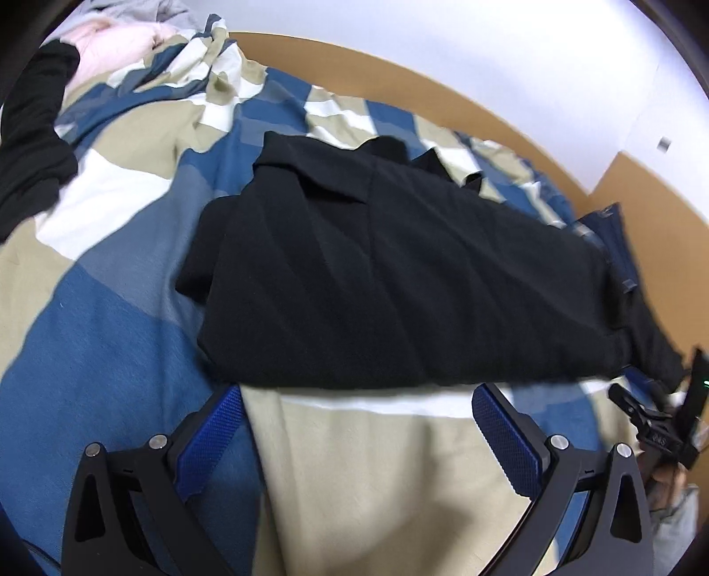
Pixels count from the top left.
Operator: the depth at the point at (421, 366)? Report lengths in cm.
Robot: 13.4
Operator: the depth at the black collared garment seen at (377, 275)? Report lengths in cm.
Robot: 13.5
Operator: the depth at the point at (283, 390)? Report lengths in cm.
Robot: 12.5
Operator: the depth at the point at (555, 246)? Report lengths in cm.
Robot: 19.9
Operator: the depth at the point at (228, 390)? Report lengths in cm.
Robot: 10.1
